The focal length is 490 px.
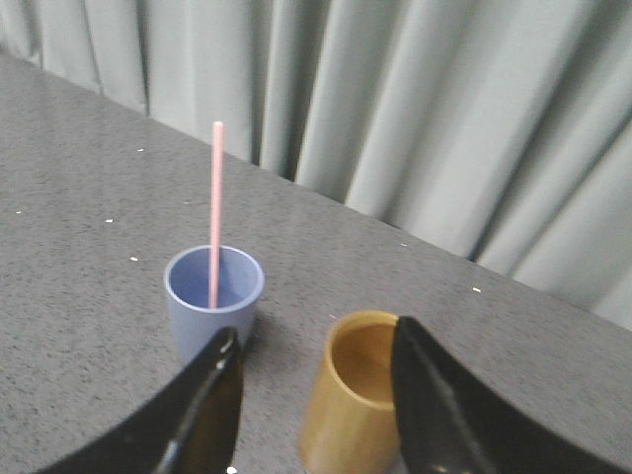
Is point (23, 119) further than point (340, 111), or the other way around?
point (23, 119)

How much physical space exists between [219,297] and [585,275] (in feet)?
1.468

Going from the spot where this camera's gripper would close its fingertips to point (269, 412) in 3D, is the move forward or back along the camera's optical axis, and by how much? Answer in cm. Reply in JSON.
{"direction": "forward", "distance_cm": 31.1}

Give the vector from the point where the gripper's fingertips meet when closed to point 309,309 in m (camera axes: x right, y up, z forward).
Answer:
(-0.007, -0.060, 0.413)

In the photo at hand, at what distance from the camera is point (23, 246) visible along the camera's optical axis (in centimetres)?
53.0

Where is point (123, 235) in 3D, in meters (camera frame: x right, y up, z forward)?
(-0.221, -0.012, 0.571)

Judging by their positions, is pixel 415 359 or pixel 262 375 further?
pixel 262 375

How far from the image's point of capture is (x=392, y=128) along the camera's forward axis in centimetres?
60.9

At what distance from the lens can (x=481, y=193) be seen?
589 millimetres

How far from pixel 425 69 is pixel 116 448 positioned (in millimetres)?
559

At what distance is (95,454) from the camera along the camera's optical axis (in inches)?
2.58

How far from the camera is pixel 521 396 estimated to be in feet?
1.603

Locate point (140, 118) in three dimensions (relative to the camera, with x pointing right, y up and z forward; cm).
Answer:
(-27.6, 17.1, 78.3)

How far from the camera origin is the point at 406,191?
679 millimetres

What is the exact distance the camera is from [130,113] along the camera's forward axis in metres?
0.792

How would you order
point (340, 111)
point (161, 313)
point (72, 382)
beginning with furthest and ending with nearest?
1. point (340, 111)
2. point (161, 313)
3. point (72, 382)

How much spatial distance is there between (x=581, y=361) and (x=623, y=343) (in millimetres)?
78

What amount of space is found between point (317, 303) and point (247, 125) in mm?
315

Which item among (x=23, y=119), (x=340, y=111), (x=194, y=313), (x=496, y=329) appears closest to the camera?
(x=194, y=313)

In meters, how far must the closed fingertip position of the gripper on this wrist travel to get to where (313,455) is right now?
0.299

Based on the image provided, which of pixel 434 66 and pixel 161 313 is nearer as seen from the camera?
pixel 161 313

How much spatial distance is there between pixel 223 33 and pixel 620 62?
0.457 metres

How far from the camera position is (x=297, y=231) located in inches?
24.87

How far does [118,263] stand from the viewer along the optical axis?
53.5 cm

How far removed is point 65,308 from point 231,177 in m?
0.296

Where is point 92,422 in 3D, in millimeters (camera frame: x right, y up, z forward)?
(-178, -158, 395)

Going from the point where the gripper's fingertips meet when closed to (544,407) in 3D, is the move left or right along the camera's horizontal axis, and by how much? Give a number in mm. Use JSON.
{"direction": "right", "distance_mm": 225}
